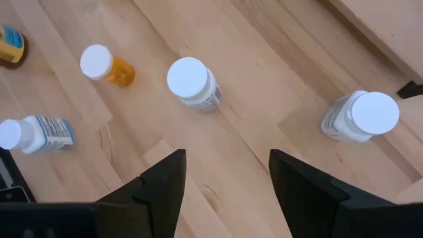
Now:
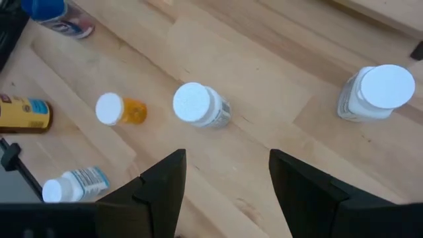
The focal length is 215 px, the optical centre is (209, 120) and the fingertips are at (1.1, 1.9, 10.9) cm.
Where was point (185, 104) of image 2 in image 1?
[180, 78]
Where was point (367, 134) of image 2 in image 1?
[340, 153]
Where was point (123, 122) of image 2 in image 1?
[107, 80]
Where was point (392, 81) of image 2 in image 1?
[381, 109]
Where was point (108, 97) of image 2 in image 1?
[97, 49]
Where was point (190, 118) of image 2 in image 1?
[181, 93]
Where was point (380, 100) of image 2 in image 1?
[366, 124]
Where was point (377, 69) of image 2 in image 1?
[370, 94]
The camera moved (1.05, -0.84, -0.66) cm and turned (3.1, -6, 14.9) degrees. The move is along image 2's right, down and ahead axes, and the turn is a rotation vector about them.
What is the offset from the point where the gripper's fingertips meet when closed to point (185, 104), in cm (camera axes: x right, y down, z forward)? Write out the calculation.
Same point in image 1: (180, 78)
Lens distortion: small
Without the rotation = (180, 78) rotated by (-3.1, 6, -14.9) degrees = (194, 96)
Disparity in x = 194 - 185 = 9 px, too small to triangulate
Depth ~ 23.3 cm
Right of the camera = (x - centre x) * depth / focal length = (185 - 209) * 23.3 / 215 = -2.6 cm
Down from the camera = (y - centre y) * depth / focal length = (104 - 120) * 23.3 / 215 = -1.7 cm
From the fingertips = (right, down, depth) - fingertips = (-2.6, -1.7, 23.3) - (1.1, 1.9, 10.9) = (-3.7, -3.6, 12.4) cm
Would the fingertips close on that exact spot? no
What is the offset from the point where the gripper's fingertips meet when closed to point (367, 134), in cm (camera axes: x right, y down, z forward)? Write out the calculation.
Same point in image 1: (340, 153)
Lens distortion: small
Without the rotation = (340, 153) rotated by (-3.1, 6, -14.9) degrees = (380, 127)
Disparity in x = 380 - 367 = 13 px
Pixels from centre = 380 - 209 = 171 px
Depth = (focal length * move right - pixels from centre * move ahead) / disparity = (215 * 1.05 - 171 * (-0.66)) / 13 = (225.75 - (-112.86)) / 13 = 338.61 / 13 = 26.0 cm
Right of the camera ~ 19.3 cm
Down from the camera ~ 1.7 cm
From the fingertips = (right, down, depth) - fingertips = (19.3, 1.7, 26.0) - (1.1, 1.9, 10.9) = (18.2, -0.2, 15.1) cm
Would the fingertips close on that exact spot? no
